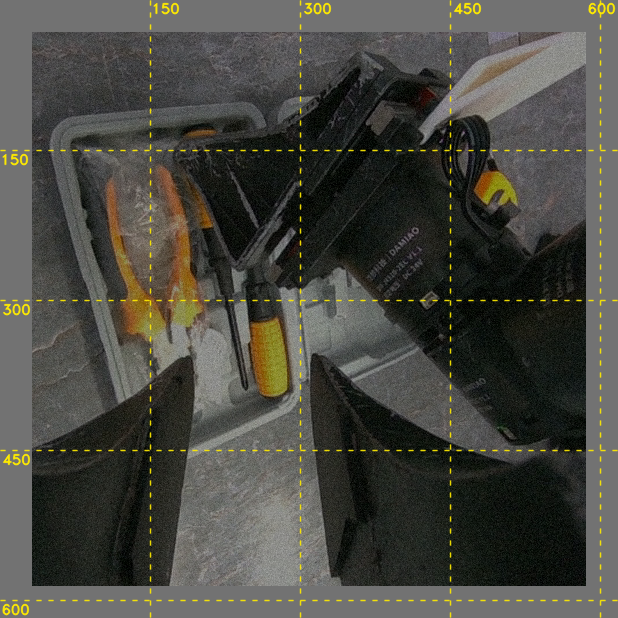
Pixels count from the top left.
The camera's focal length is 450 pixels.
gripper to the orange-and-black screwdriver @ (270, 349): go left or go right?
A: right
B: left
A

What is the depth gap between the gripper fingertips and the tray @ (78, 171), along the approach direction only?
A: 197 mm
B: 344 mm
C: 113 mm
C

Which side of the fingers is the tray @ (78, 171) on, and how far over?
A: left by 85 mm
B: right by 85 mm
A

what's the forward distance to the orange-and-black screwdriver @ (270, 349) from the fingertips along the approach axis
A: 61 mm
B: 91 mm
B

